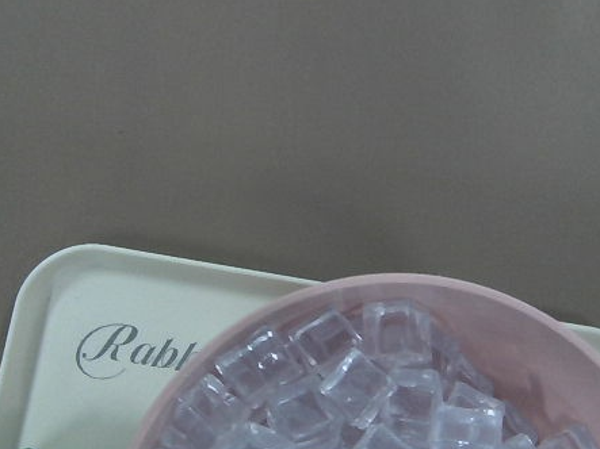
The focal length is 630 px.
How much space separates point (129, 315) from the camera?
0.995 feet

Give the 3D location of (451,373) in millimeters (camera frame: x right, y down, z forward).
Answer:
(61, 60, 250)

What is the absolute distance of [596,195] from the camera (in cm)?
32.6

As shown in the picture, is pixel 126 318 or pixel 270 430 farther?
pixel 126 318

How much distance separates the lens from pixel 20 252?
1.011 feet

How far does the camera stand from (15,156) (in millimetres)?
315

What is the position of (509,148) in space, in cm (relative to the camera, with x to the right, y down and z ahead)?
(10.8, -3.9, 32.7)

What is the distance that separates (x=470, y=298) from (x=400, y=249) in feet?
0.285

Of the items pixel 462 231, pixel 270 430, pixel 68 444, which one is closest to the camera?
pixel 270 430

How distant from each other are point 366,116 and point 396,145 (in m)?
0.021

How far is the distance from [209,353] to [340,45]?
19.1cm

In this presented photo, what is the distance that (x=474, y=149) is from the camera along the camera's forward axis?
0.326 m

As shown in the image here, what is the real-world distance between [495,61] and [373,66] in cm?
6.5

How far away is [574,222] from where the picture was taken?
0.323 meters

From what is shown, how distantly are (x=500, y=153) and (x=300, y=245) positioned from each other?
0.375 ft

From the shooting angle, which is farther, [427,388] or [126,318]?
[126,318]

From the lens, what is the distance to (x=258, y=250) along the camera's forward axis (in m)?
0.313

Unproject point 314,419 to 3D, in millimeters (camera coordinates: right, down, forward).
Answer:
(6, 72, 230)

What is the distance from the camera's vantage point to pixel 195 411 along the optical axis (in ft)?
0.717

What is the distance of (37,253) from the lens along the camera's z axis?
0.308m

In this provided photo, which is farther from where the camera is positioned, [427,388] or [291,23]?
[291,23]

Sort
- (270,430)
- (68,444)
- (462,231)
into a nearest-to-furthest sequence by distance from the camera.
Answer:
(270,430) < (68,444) < (462,231)

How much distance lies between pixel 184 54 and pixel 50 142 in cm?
8.1
